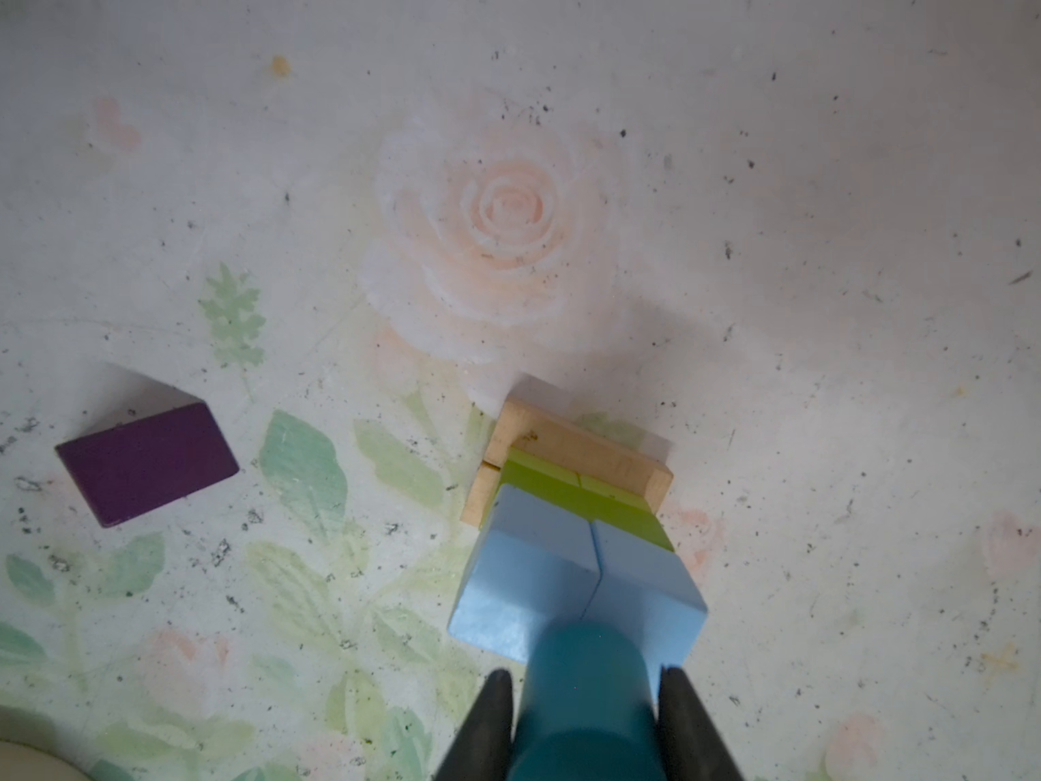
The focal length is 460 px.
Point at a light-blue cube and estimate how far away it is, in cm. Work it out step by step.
Pixel: (533, 567)
Edge pixels: (470, 556), (586, 605)
Span in pixels = sqrt((586 - 470)^2 + (605 - 556)^2) = 126 px
True span: about 3.0 cm
Depth = focal length * true span / span in pixels = 460 * 3.0 / 126 = 11.0 cm
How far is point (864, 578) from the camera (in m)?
0.228
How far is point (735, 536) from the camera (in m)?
0.216
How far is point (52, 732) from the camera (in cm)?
20.4
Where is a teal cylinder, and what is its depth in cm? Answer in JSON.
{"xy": [583, 765], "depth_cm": 7.7}
